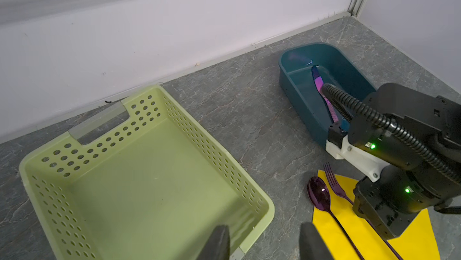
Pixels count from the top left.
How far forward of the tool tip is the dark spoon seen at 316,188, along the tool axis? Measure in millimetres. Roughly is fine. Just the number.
217

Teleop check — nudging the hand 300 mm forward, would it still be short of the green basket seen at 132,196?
no

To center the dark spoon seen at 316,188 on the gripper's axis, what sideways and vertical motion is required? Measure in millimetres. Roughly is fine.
right by 98, down by 185

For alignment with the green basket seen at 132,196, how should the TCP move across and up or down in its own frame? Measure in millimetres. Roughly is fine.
left by 207, down by 186

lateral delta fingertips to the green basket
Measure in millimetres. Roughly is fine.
left by 207

